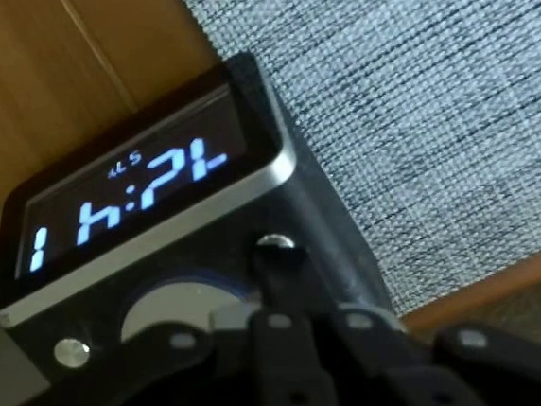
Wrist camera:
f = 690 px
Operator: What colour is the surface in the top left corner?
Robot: It is a warm brown.
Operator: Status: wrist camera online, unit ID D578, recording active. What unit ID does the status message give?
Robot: D578
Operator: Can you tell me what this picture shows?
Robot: A black digital clock with a lit display sits by a grey woven mat on a brown wooden surface, with dark gripper parts along the bottom edge.
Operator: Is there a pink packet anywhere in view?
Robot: No, there isn't.
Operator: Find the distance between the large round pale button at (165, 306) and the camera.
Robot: approx. 7.4 in
